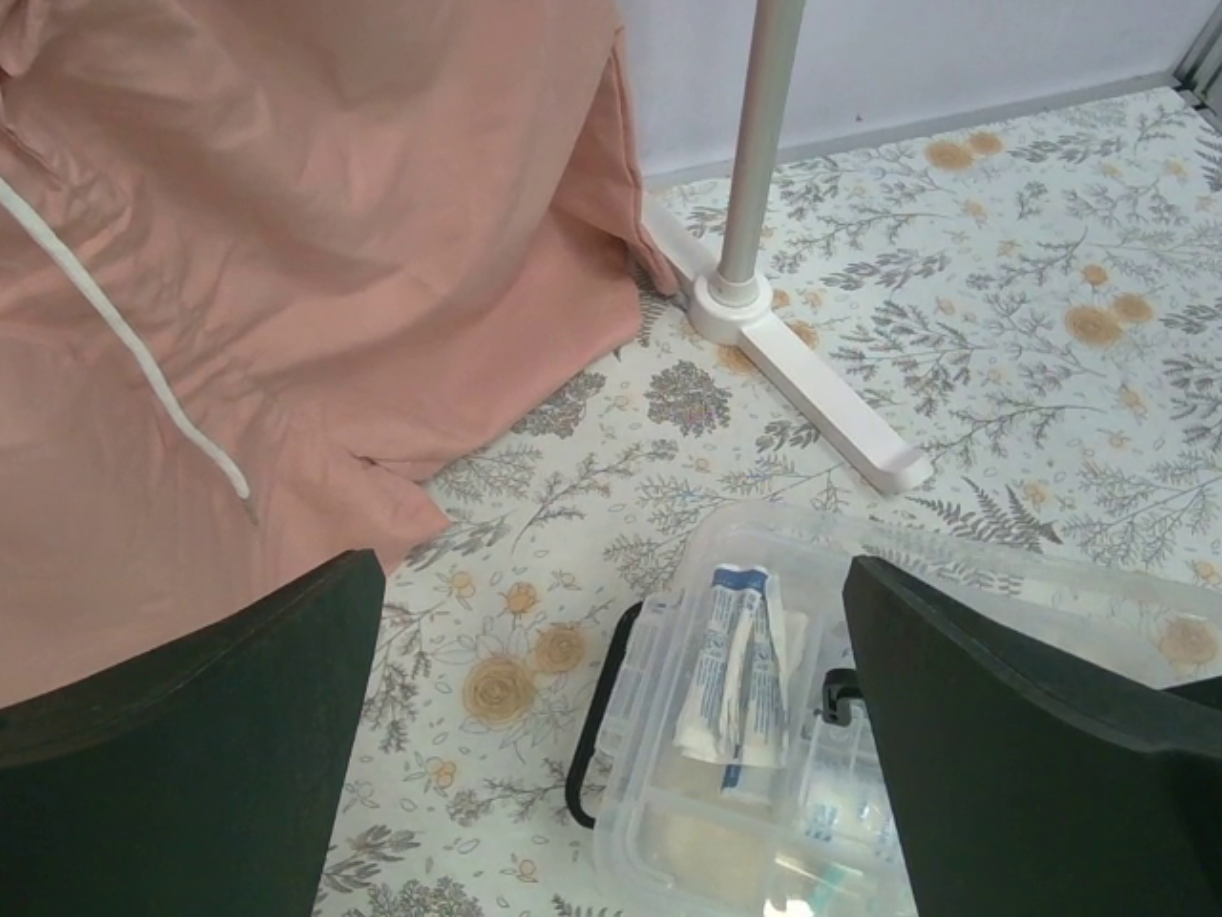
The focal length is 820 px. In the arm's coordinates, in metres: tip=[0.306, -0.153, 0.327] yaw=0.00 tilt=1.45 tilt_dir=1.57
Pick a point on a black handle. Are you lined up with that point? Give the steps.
Black handle: pixel (575, 807)
Spot straight below the gripper: (609, 791)
Offset right in the picture ~ -0.017 m
Offset up in the picture ~ 0.015 m
Picture right, in the arm's axes = (cos(yaw), sin(yaw)) = (cos(0.00), sin(0.00)) = (1.000, 0.000)
Picture up, in the arm's axes = (-sin(yaw), cos(yaw)) = (0.000, 1.000)
Move = offset right * picture right + offset up * picture up = -0.017 * (1.000, 0.000) + 0.015 * (0.000, 1.000) = (-0.017, 0.015) m
Target = tip + move = (0.306, -0.153) + (-0.017, 0.015) = (0.289, -0.138) m
Length of the move = sqrt((-0.017)**2 + 0.015**2) = 0.023 m
Lined up (within 0.02 m)? 0.023 >= 0.02, so no
